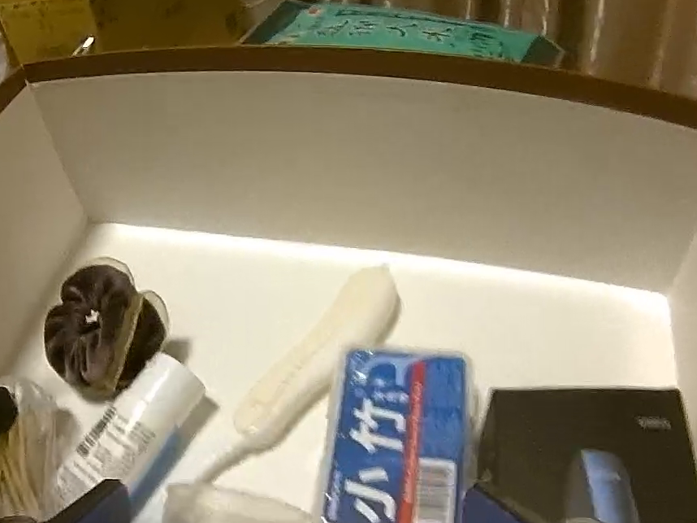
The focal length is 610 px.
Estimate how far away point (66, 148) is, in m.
0.295
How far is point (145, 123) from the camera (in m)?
0.272
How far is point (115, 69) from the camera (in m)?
0.250
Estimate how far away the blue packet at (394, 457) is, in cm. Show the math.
Actual span ≈ 4.9 cm
Endpoints: (327, 455), (465, 461)
Span in the image = √((465 − 327)² + (461 − 455)²) = 138 px
Depth = focal length × actual span / span in the image = 610 × 4.9 / 138 = 21.7 cm
